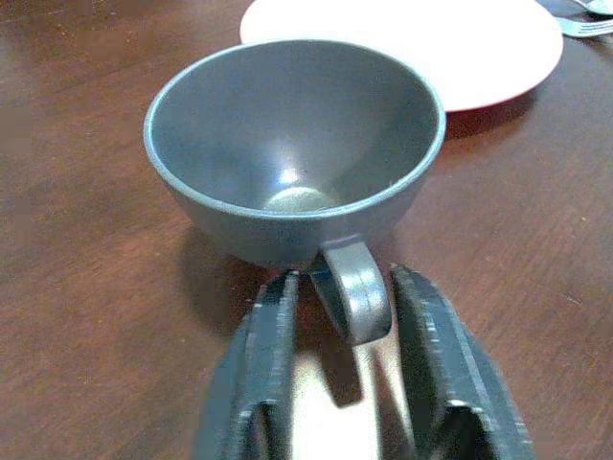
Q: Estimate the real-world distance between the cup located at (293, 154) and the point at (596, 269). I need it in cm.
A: approx. 14.4 centimetres
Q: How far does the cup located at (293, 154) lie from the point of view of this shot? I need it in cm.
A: approx. 17.8 centimetres
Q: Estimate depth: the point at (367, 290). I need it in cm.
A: approx. 9.5 centimetres
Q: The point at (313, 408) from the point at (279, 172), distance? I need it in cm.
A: approx. 9.9 centimetres
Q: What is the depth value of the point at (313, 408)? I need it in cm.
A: approx. 13.3 centimetres
